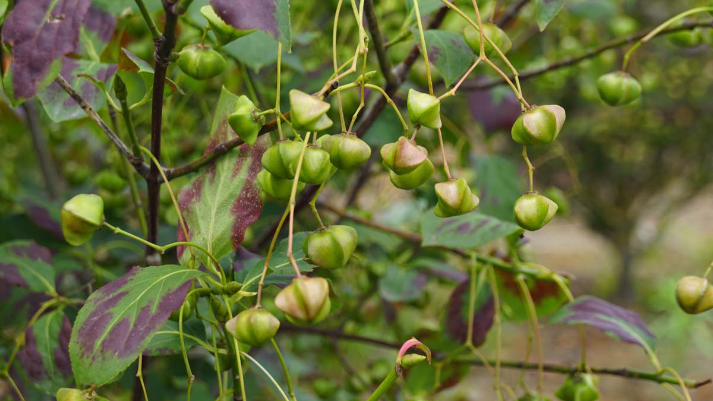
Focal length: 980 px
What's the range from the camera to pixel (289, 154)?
21.7 centimetres
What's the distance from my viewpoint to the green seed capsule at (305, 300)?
20.1 centimetres
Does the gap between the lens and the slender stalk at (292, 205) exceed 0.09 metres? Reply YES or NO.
YES
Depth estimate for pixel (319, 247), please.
22.6 centimetres
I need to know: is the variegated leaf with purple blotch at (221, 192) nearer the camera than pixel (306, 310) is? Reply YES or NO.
NO
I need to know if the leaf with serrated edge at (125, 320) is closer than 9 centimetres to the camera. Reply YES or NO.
NO
